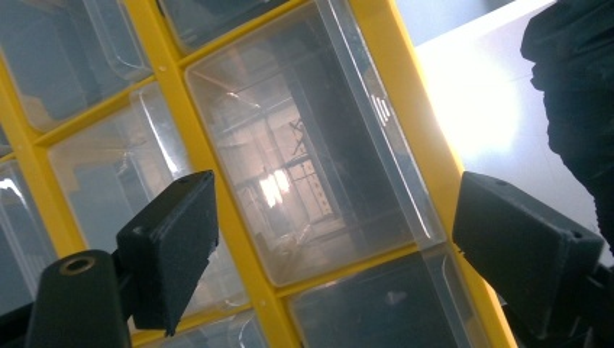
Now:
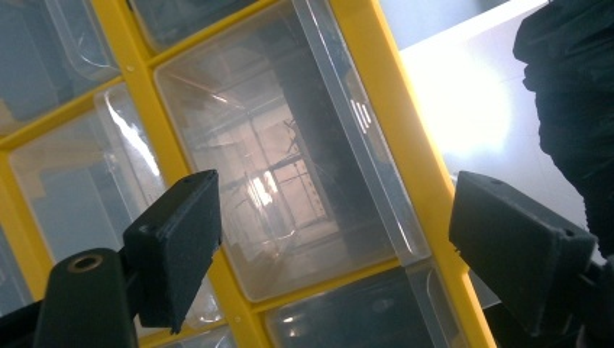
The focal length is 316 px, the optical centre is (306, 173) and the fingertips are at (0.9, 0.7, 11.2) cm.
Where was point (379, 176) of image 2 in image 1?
[398, 165]
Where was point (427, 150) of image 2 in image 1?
[442, 142]
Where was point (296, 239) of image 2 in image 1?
[311, 233]
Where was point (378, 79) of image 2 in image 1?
[396, 75]
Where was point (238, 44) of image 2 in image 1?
[255, 46]
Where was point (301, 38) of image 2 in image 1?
[323, 38]
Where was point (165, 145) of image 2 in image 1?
[196, 141]
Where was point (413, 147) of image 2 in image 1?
[429, 139]
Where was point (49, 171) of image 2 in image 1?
[82, 167]
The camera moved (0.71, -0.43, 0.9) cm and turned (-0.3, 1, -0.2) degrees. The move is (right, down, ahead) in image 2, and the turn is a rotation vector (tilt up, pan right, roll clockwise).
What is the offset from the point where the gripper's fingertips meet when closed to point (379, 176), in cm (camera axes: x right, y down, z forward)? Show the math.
Same point in image 1: (398, 165)
Lens distortion: small
Corrected for the turn = (398, 165) rotated by (0.3, -1, 0.2) degrees = (392, 164)
Parallax in x = 392 − 379 = 13 px
Pixels from centre = 392 − 306 = 86 px
Depth = (focal length × move right − pixels from centre × move ahead) / parallax = (316 × 0.71 − 86 × 0.9) / 13 = (224.36 − 77.4) / 13 = 146.96 / 13 = 11.3 cm
Right of the camera = (x − centre x) × depth / focal length = (379 − 306) × 11.3 / 316 = 2.6 cm
Down from the camera = (y − centre y) × depth / focal length = (176 − 173) × 11.3 / 316 = 0.1 cm
Offset = (right, down, depth) − fingertips = (2.6, 0.1, 11.3) − (0.9, 0.7, 11.2) = (1.7, -0.6, 0.1) cm
Between the fingers? yes
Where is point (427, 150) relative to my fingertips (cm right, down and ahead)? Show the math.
Same point in image 1: (442, 142)
Lens distortion: small, but the point shifts too little to triangulate reliably
Depth ≈ 12.0 cm
Right of the camera = (x − centre x) × depth / focal length = (427 − 306) × 12.0 / 316 = 4.6 cm
Down from the camera = (y − centre y) × depth / focal length = (150 − 173) × 12.0 / 316 = -0.9 cm
Offset = (right, down, depth) − fingertips = (4.6, -0.9, 12.0) − (0.9, 0.7, 11.2) = (3.7, -1.6, 0.8) cm
Between the fingers? maybe
